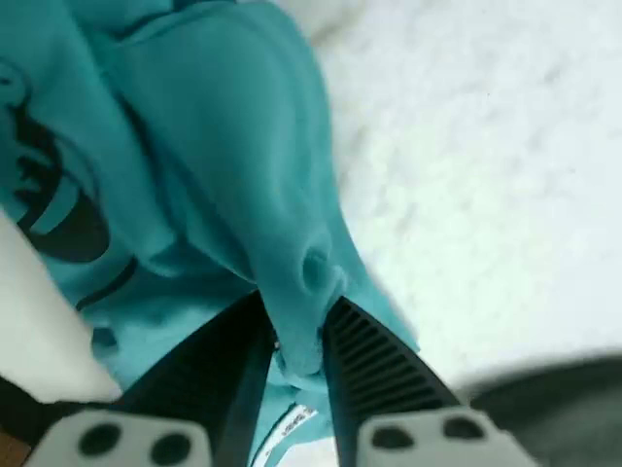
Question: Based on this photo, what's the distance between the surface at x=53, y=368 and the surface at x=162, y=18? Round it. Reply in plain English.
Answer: Measured point to point, the surface at x=53, y=368 and the surface at x=162, y=18 are 21 cm apart.

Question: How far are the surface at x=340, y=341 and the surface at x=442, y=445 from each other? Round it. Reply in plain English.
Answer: The real-world distance between the surface at x=340, y=341 and the surface at x=442, y=445 is approximately 4 cm.

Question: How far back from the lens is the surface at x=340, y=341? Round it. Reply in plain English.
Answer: The photo places the surface at x=340, y=341 at a depth of 11 cm.

